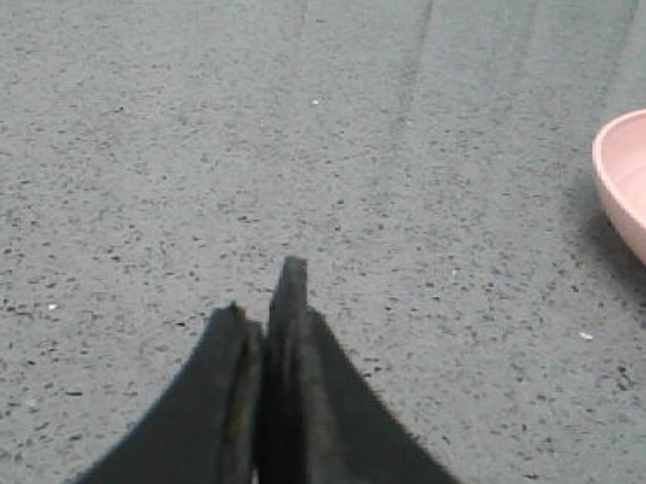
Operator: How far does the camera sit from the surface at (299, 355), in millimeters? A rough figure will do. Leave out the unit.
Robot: 103
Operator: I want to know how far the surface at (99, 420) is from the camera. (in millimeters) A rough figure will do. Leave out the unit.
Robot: 205
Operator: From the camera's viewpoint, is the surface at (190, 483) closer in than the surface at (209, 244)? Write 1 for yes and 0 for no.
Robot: 1
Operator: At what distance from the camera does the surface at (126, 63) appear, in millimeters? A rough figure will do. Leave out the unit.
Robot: 407
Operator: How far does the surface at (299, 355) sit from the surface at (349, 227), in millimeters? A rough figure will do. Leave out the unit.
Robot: 200
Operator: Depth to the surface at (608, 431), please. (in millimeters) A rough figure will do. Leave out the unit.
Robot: 232
